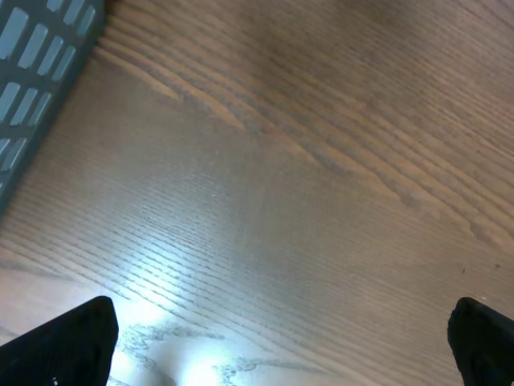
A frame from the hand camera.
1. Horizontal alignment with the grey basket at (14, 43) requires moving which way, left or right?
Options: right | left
left
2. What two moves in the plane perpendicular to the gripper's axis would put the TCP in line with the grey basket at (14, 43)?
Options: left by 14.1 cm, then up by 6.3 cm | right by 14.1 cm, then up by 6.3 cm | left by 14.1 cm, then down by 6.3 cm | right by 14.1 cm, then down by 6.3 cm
left by 14.1 cm, then up by 6.3 cm
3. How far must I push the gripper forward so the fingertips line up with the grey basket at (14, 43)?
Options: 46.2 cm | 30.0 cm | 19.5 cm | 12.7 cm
12.7 cm
